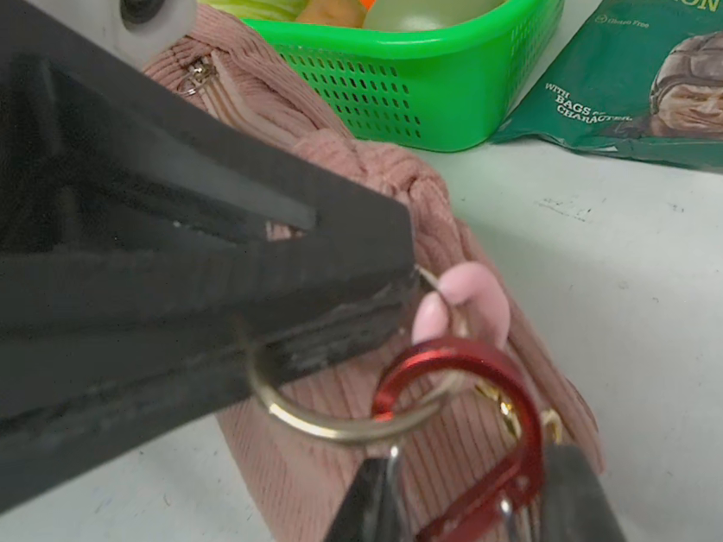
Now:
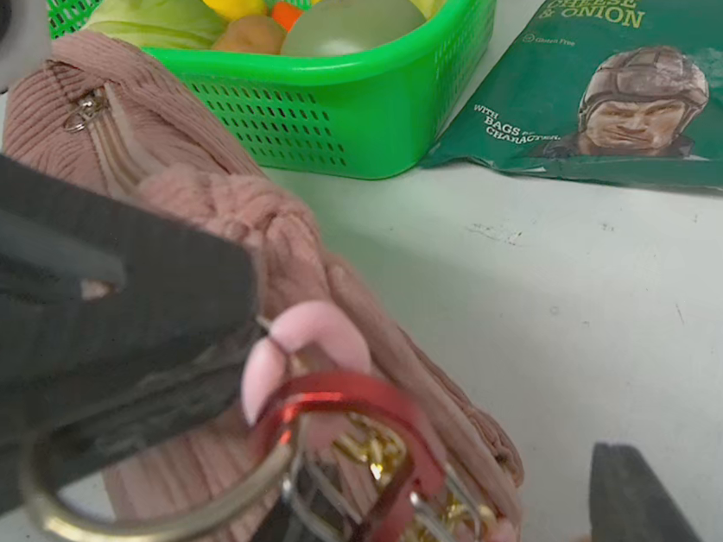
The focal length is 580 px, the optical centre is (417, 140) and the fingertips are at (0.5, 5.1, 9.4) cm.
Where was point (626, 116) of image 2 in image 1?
[699, 100]
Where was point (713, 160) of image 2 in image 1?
out of view
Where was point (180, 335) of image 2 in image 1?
[366, 273]
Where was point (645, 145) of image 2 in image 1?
[719, 129]
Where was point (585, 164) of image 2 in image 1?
[657, 145]
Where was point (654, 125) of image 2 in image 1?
out of view
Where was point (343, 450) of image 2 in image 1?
[479, 390]
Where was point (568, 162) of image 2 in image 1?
[640, 143]
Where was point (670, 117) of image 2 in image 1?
out of view
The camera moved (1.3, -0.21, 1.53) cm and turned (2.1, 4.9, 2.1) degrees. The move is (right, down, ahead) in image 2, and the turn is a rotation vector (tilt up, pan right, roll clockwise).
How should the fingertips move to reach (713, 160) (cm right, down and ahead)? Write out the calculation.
Same point in image 1: out of view, so can't triangulate
Depth by eye ≈ 28.0 cm
Right of the camera = (x - centre x) * depth / focal length = (713 - 417) * 28.0 / 580 = 14.3 cm
Down from the camera = (y - centre y) * depth / focal length = (160 - 140) * 28.0 / 580 = 1.0 cm
From the fingertips = (right, down, depth) - fingertips = (14.3, 1.0, 28.0) - (0.5, 5.1, 9.4) = (13.8, -4.1, 18.6) cm
If I closed now, would that point be between the fingertips? no
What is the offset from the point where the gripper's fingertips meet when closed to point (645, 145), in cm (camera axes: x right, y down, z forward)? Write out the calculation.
Same point in image 1: (719, 129)
Lens distortion: small
With the camera's turn undone = (719, 129) rotated by (-2.1, -4.9, -2.1) degrees = (658, 141)
Parallax in x = 658 - 645 = 13 px
Pixels from centre = 658 - 417 = 241 px
Depth = (focal length * move right - pixels from centre * move ahead) / parallax = (580 * 1.3 - 241 * 1.53) / 13 = (754 - 368.73) / 13 = 385.27 / 13 = 29.6 cm
Right of the camera = (x - centre x) * depth / focal length = (645 - 417) * 29.6 / 580 = 11.6 cm
Down from the camera = (y - centre y) * depth / focal length = (145 - 140) * 29.6 / 580 = 0.3 cm
From the fingertips = (right, down, depth) - fingertips = (11.6, 0.3, 29.6) - (0.5, 5.1, 9.4) = (11.1, -4.8, 20.2) cm
If I closed now, would that point be between the fingertips? no
